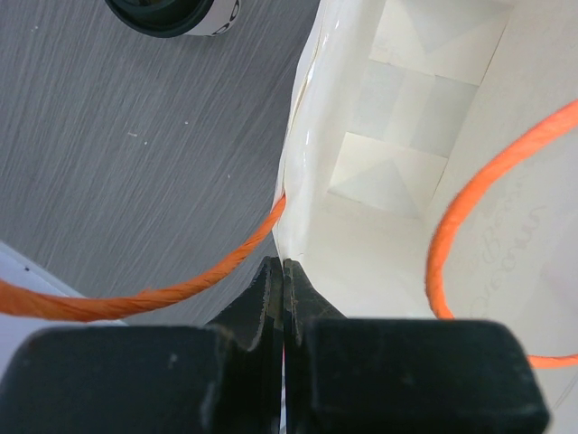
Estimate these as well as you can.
> How much farther than point (206, 103) is point (172, 254) from the camera? Tell me briefly.
That's about 0.070 meters.
> Using depth, how far is point (172, 254) from point (457, 40)? Tell me briefly.
My estimate is 0.382 meters.
> I need to know: is point (418, 232) nearer the camera than point (457, 40) is? Reply YES or NO.
NO
> how far point (206, 103) from point (418, 232)
Tell me briefly.
It's about 0.260 meters.
> what is the distance from camera to point (77, 210) minus the distance to point (363, 162)
Tell me briefly.
It's 0.081 meters deeper.
> How long would a straight line from point (77, 210) to point (363, 162) be? Tell me briefly.
About 0.355 meters apart.
> What's the distance to point (106, 296) from the camera position? Tell me briefly.
Maybe 0.483 meters.
